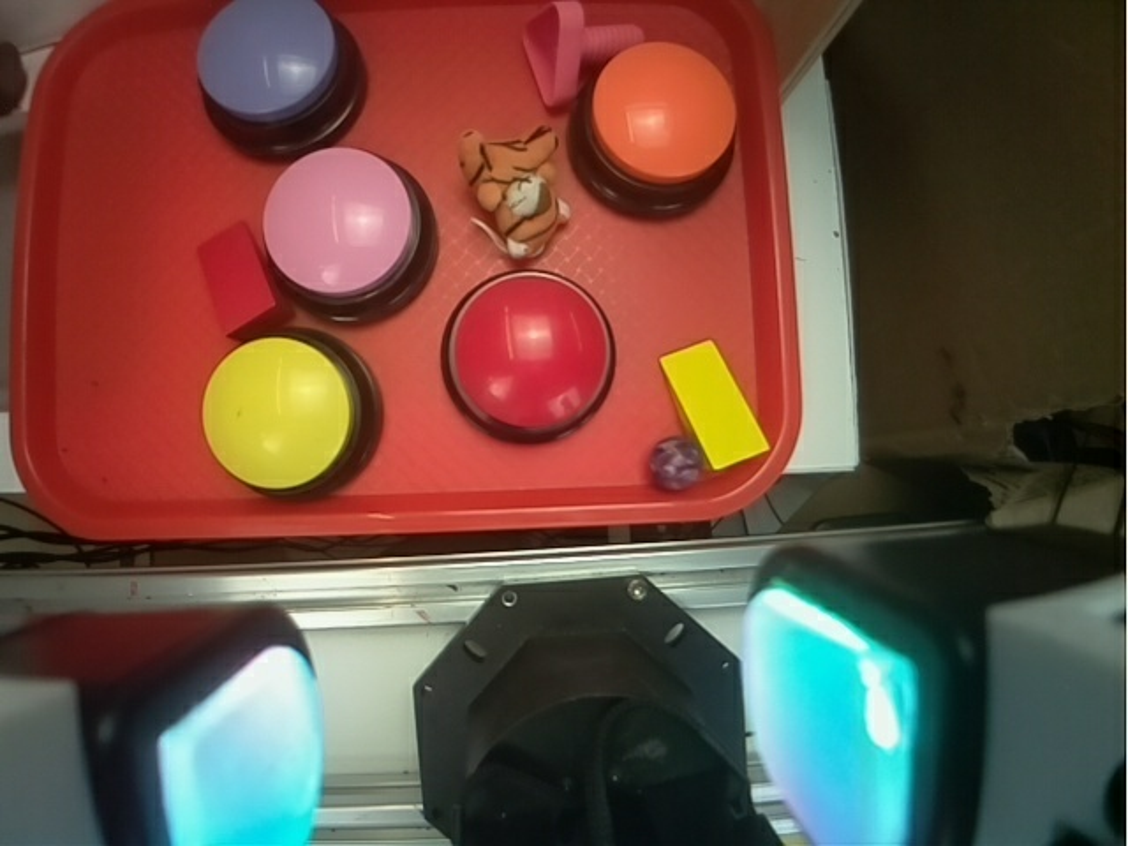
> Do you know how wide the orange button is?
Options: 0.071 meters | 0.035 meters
0.071 meters
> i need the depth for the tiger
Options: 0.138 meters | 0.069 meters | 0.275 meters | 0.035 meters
0.275 meters
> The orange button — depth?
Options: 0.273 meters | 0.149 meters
0.273 meters
